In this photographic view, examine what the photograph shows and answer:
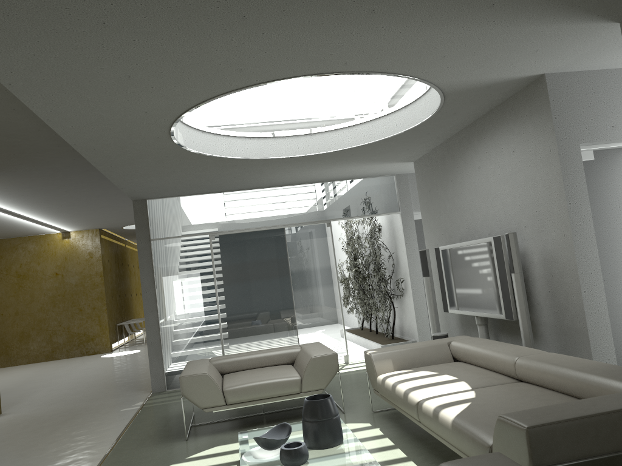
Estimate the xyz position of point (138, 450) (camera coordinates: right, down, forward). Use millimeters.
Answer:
(-1512, 1906, 4714)

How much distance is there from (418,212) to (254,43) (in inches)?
223

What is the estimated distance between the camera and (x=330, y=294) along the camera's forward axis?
789 centimetres

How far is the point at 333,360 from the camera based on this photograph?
5.09m

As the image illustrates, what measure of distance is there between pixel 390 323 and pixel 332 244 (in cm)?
227

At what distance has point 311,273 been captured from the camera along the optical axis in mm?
7880

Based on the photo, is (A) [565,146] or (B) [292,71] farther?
(A) [565,146]

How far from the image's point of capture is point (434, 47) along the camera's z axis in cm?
353

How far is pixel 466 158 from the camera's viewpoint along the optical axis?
19.2 feet

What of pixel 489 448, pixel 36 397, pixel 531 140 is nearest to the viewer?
pixel 489 448

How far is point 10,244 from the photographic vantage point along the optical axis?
14.0 meters

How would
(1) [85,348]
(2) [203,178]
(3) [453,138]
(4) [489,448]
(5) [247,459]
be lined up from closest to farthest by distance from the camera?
(4) [489,448] → (5) [247,459] → (3) [453,138] → (2) [203,178] → (1) [85,348]

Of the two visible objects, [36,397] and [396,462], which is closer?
[396,462]

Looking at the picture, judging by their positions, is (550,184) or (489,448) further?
(550,184)

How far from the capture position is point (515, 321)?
17.2 ft

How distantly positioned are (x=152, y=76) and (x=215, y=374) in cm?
300

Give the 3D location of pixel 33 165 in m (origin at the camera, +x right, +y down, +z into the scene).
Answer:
(-3.81, -0.92, 7.40)

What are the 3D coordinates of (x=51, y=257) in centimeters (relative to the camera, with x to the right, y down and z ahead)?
(-680, 65, 1414)

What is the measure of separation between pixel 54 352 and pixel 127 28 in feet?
43.3

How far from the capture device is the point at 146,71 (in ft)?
10.9

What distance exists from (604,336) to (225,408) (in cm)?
324

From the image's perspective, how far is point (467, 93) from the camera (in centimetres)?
461

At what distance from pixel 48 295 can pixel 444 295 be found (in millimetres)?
11441
